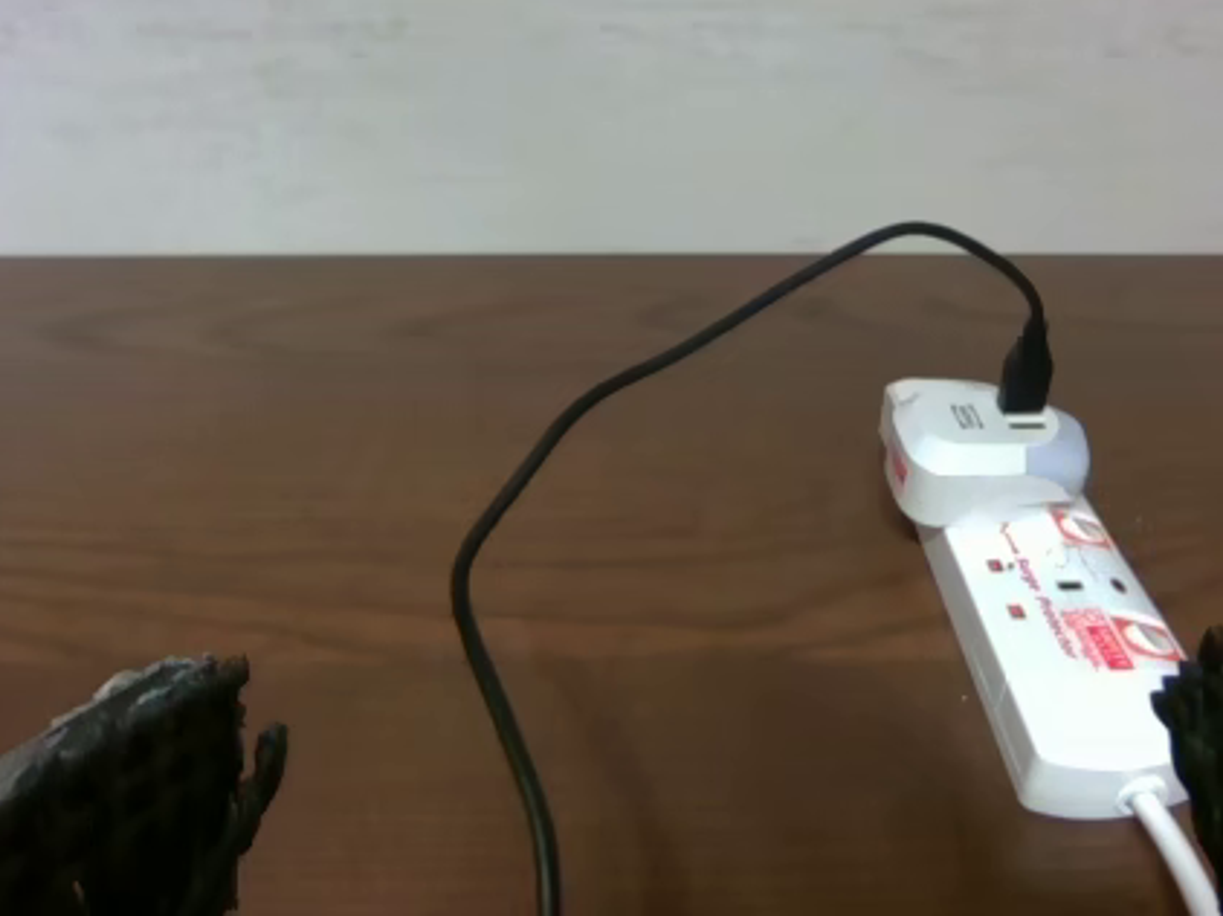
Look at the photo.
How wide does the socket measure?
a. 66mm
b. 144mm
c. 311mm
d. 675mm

a

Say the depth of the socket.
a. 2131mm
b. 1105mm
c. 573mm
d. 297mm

d

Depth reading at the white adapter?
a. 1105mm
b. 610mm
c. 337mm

c

